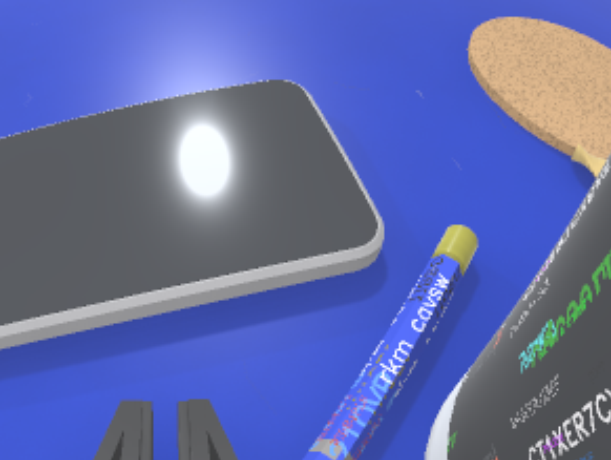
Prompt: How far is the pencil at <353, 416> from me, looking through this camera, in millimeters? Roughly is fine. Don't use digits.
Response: one hundred two millimetres

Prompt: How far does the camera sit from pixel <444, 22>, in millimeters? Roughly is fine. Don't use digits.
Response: two hundred twenty-two millimetres

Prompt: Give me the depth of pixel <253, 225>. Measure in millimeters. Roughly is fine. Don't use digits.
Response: one hundred thirty millimetres

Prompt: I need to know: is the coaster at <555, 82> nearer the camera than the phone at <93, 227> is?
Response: no

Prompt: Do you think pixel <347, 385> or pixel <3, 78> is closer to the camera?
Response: pixel <347, 385>

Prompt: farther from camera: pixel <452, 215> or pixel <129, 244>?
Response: pixel <452, 215>

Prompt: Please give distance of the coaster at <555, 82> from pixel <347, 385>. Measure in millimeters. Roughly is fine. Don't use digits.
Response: one hundred forty-seven millimetres

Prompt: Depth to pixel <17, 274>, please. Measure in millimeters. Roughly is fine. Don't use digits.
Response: one hundred sixteen millimetres

